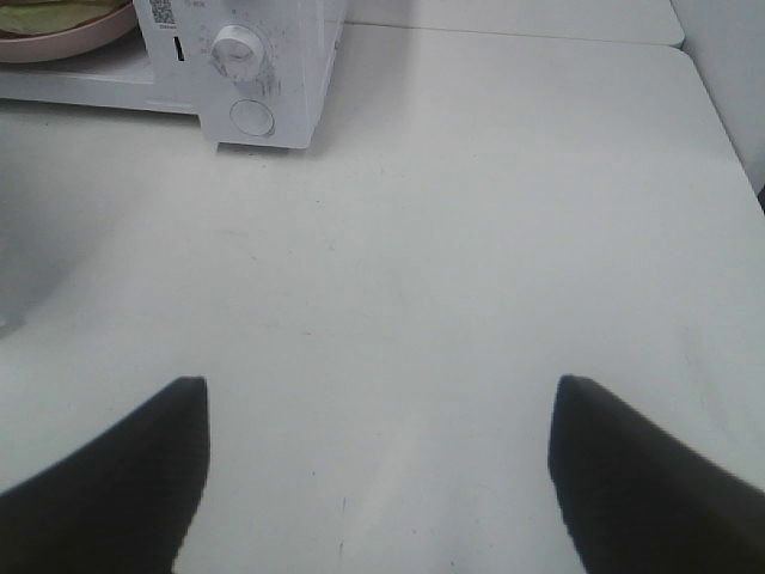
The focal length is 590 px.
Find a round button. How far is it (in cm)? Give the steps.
Location: (251, 116)
Edge pixels: (231, 118), (273, 118)
Apparent size = 273 - 231 = 42 px
Physical size ≈ 3.5 cm
Depth = focal length · physical size / apparent size = 590 · 3.5 / 42 = 49.2 cm
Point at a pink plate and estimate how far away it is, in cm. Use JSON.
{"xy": [84, 38], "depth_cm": 51.8}
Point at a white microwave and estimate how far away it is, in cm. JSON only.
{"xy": [243, 65], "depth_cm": 44.1}
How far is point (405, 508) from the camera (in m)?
0.34
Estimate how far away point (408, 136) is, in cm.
56.2
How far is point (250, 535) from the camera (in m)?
0.34
